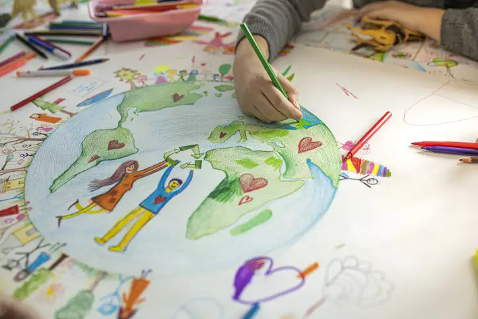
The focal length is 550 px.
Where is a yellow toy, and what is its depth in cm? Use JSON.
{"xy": [381, 34], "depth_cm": 104.4}
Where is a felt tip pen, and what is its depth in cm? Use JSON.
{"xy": [53, 73], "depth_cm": 102.4}
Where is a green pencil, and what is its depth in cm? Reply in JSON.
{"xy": [263, 59], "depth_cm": 85.8}
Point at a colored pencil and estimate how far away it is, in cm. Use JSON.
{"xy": [65, 33], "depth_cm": 116.0}
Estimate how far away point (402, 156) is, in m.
0.80
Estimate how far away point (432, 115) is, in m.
0.86
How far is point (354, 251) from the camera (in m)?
0.69
